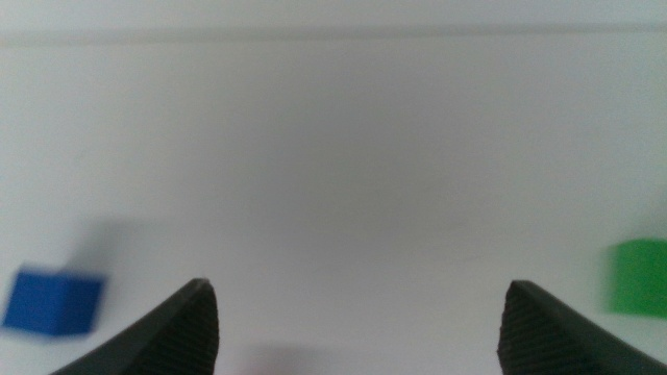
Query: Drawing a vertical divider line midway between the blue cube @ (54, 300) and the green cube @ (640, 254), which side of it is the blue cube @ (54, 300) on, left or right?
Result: Left
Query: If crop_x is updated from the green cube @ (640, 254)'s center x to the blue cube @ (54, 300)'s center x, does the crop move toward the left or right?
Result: Left
